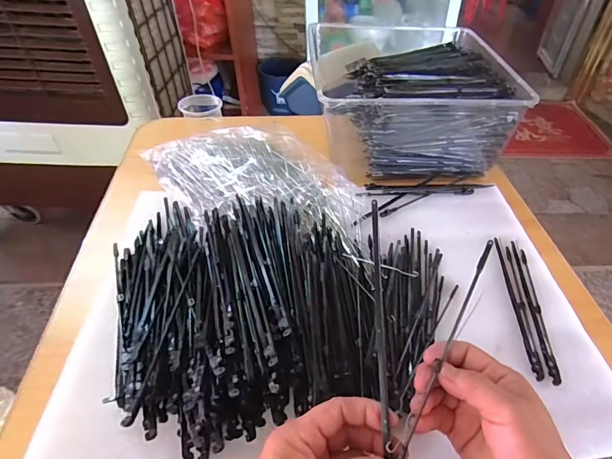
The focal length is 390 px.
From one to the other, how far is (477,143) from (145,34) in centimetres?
95.9

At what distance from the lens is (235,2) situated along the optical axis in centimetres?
147.2

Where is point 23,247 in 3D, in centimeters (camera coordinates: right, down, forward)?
(-94.2, 6.1, 149.0)

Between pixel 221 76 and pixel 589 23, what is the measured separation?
7.083 ft

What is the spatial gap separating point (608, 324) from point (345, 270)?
30.4cm

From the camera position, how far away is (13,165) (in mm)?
1342

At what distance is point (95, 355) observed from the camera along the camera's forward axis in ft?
1.24

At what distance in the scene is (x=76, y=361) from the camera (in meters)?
0.38

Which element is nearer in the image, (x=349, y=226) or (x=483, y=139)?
(x=349, y=226)

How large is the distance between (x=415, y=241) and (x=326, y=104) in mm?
205

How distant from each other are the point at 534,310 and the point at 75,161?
1318 millimetres

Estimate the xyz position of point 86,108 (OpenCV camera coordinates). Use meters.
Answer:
(-0.581, -0.328, 1.155)

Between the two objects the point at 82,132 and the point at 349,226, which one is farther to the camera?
the point at 82,132

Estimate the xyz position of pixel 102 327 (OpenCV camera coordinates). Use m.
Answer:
(-0.186, 0.091, 0.401)

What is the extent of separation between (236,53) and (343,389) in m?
1.53

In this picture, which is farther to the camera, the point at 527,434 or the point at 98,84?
the point at 98,84

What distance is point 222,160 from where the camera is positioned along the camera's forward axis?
555mm

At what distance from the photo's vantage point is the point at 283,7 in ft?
6.50

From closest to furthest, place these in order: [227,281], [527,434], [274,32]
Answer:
1. [527,434]
2. [227,281]
3. [274,32]

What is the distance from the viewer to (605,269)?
1.34 m

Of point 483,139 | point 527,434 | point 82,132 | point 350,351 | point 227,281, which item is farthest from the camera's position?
point 82,132

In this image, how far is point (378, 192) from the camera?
538 millimetres

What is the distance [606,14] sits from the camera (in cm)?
202.9
